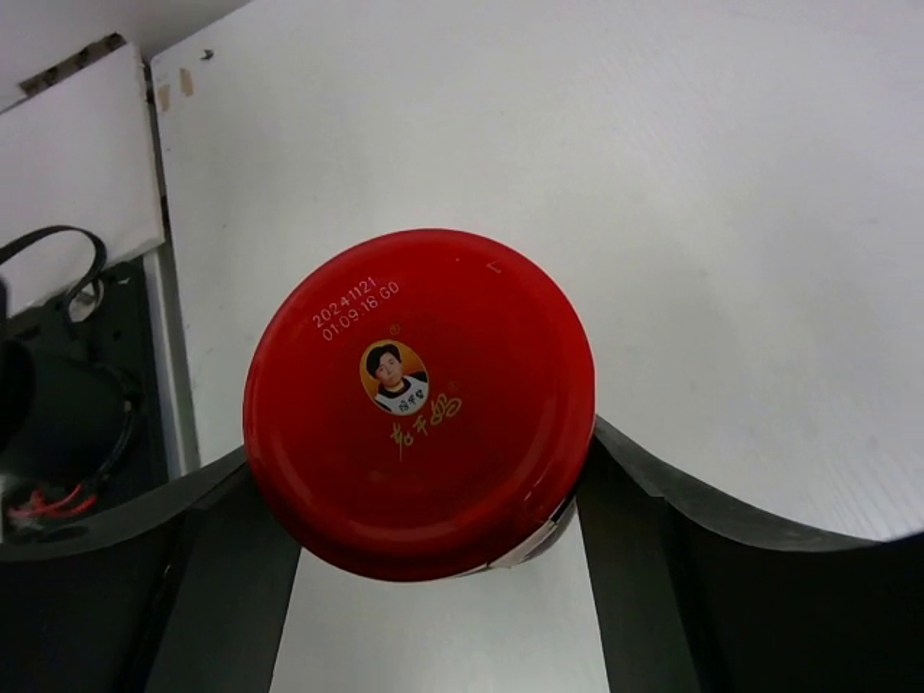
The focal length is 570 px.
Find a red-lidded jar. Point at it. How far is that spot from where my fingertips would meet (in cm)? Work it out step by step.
Where the fingertips would meet: pixel (444, 424), depth: about 14.9 cm
Red-lidded jar: pixel (419, 397), depth: about 10.5 cm
Ahead = object depth - fingertip depth = 10.5 - 14.9 = -4.4 cm
Right of the fingertips: about -0.3 cm
Down from the fingertips: about -1.1 cm
Straight-line distance = sqrt(ahead^2 + right^2 + down^2) = sqrt((-4.4)^2 + (-0.3)^2 + (-1.1)^2) = 4.5 cm
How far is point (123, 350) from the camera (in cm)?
31.3
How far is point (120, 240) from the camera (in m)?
0.347
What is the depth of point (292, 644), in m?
0.242
